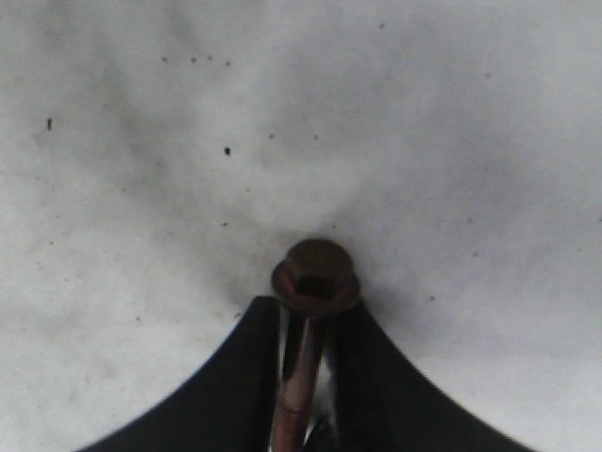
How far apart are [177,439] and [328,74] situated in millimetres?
64

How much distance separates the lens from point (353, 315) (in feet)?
0.338

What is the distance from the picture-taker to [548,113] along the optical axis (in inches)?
3.20

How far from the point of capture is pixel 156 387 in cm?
13.5

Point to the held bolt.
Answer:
(317, 279)

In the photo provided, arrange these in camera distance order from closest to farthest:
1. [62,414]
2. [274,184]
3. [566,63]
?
[566,63], [274,184], [62,414]

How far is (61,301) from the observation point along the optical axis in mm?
129

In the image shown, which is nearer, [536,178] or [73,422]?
[536,178]

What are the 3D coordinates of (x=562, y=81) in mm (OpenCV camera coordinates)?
(44, -21, 79)

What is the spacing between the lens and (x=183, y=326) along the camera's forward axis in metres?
0.122

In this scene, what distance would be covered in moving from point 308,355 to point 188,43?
0.230 ft

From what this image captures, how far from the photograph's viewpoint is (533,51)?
0.078m

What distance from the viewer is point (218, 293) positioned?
0.115 m

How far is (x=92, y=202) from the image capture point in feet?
0.369

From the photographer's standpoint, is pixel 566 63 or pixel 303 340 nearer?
pixel 566 63

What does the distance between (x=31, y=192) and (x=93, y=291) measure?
0.097ft

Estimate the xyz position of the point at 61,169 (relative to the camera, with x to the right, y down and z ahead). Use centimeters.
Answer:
(-5.7, -0.9, 11.0)

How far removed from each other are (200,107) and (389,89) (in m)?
0.038
